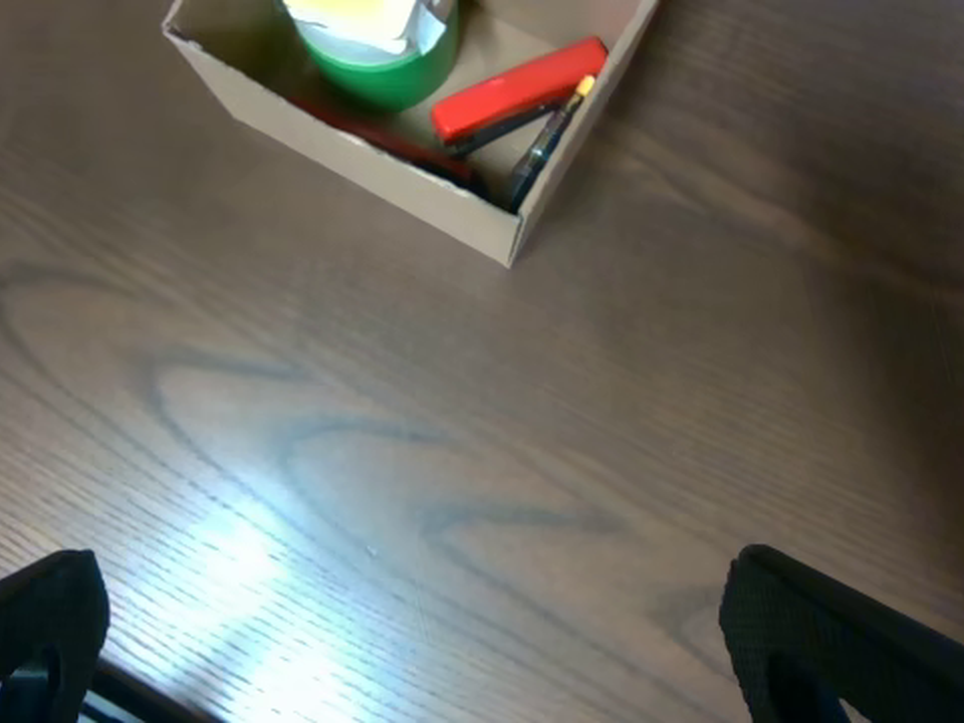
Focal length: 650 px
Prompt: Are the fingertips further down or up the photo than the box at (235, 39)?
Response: down

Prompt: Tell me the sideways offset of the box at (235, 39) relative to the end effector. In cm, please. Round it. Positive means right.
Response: -10

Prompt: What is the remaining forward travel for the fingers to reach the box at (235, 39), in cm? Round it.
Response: 31

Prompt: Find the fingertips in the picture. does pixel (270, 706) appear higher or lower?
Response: lower

